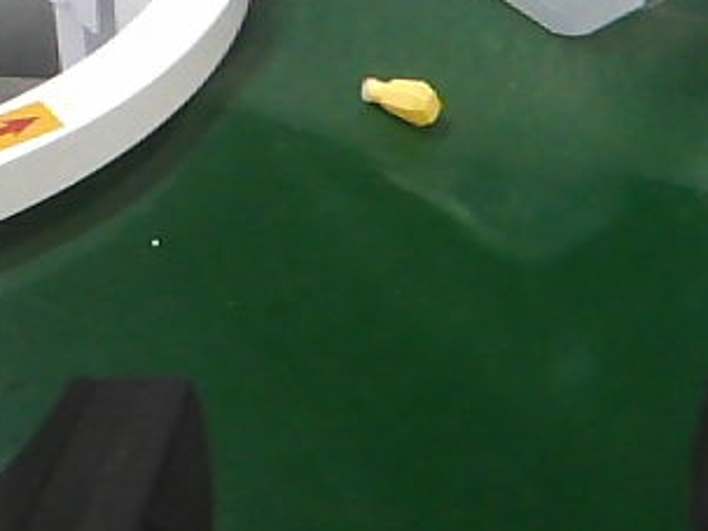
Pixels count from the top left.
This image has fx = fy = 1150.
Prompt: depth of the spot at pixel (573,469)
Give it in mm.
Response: 508

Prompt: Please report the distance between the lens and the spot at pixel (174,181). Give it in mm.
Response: 618

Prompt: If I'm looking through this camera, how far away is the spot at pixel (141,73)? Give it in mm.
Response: 580

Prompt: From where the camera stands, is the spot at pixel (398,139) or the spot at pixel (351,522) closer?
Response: spot at pixel (351,522)

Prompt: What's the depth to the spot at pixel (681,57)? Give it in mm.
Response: 714

